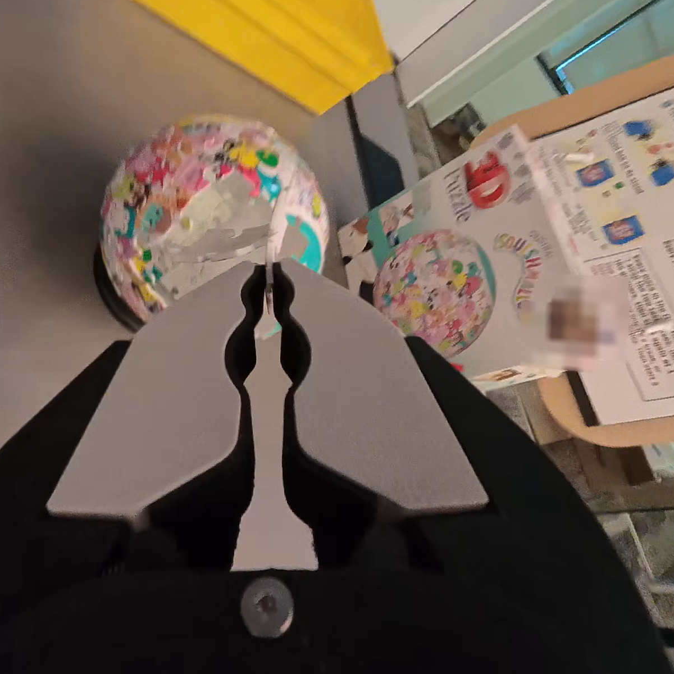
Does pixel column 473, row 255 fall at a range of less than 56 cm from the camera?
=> Yep.
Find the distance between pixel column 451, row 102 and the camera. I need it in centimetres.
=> 346.6 cm.
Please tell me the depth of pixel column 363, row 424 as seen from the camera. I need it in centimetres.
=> 8.0 cm.
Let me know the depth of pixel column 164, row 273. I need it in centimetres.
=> 20.2 cm.
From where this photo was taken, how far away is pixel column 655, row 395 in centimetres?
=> 40.6 cm.
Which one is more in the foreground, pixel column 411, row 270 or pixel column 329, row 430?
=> Pixel column 329, row 430.
